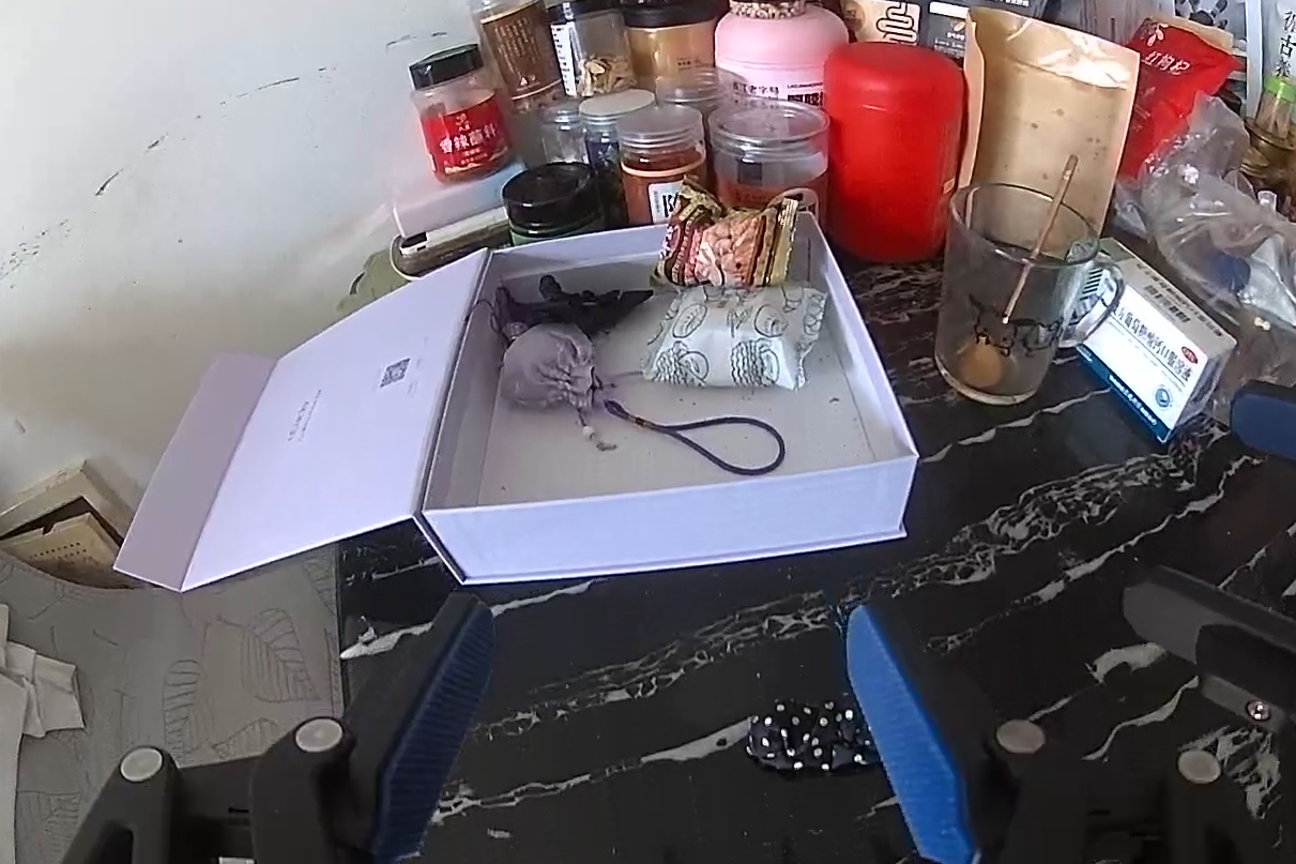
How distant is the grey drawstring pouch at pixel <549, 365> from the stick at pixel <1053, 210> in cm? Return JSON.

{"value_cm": 31.2}

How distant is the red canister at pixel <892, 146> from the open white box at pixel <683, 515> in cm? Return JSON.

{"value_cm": 29.6}

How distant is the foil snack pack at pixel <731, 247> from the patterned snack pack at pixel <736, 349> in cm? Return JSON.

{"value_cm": 6.4}

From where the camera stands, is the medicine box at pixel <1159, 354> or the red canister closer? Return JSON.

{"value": "medicine box"}

